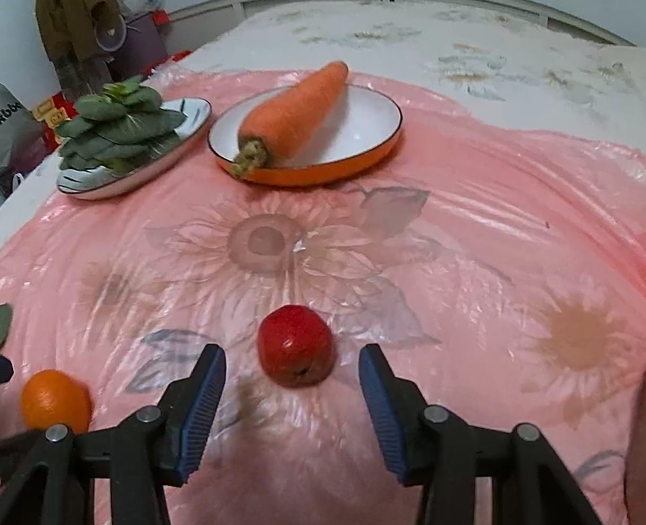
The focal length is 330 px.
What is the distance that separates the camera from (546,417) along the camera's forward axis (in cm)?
11.6

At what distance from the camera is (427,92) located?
0.301 metres

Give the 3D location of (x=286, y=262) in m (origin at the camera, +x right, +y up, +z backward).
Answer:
(-0.021, 0.000, -0.186)

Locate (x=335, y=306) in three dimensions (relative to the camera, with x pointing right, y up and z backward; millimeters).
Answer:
(7, -22, -164)

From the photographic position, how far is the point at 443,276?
6.69 inches

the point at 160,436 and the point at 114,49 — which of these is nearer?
the point at 160,436

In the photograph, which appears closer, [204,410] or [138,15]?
[204,410]

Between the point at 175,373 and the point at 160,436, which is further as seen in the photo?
the point at 175,373

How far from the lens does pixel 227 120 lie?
0.284m

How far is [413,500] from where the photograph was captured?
0.102 meters

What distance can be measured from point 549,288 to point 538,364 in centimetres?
4.8

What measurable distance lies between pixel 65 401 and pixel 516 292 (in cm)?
24.7

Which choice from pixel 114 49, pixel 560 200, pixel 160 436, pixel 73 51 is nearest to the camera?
pixel 160 436

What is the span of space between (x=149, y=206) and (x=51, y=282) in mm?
102

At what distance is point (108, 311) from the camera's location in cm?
16.8

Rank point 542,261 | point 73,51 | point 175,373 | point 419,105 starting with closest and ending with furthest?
1. point 175,373
2. point 542,261
3. point 419,105
4. point 73,51

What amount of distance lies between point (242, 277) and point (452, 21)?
885 millimetres

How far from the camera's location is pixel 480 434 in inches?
2.87

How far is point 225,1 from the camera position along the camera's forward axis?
52.47 inches

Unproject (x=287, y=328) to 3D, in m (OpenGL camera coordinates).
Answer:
(-0.014, -0.027, -0.133)

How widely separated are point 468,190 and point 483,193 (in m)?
0.012

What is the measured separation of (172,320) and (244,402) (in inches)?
2.50

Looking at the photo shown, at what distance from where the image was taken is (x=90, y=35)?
3.113ft
